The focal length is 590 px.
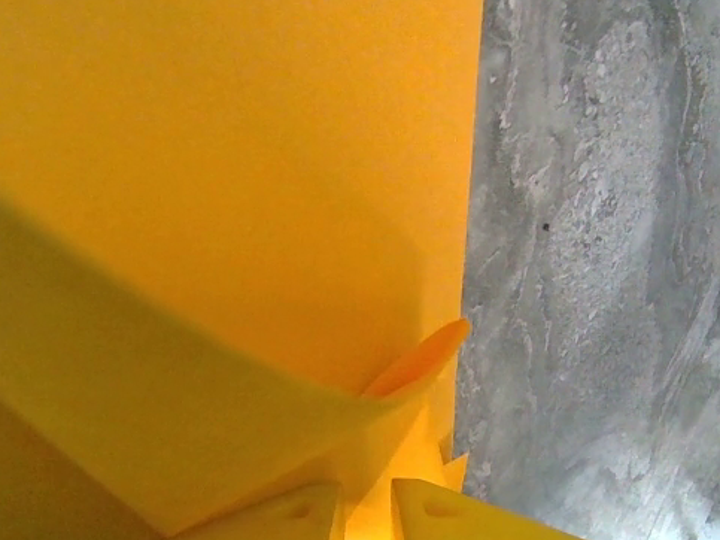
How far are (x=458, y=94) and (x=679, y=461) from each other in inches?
12.76

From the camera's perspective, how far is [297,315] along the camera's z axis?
0.07 metres

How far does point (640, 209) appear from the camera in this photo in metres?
0.15

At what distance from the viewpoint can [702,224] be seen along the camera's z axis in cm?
19.5

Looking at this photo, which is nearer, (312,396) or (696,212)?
(312,396)

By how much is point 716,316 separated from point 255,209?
26.4 cm

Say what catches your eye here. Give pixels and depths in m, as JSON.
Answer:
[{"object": "paper", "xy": [169, 202], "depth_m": 0.056}]

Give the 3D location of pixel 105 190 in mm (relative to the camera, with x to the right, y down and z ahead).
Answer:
(-22, -7, 51)

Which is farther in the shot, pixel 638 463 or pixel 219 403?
pixel 638 463

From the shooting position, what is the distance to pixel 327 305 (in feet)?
0.25

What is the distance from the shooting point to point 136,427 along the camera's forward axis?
0.195 ft

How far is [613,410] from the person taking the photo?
0.19m

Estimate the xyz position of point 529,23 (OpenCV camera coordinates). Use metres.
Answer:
(0.026, -0.037, 0.089)

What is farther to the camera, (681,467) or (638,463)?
(681,467)

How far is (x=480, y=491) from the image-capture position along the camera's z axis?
13.5cm

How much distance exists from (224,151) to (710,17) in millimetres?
135

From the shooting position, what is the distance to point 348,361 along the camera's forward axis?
8.1cm
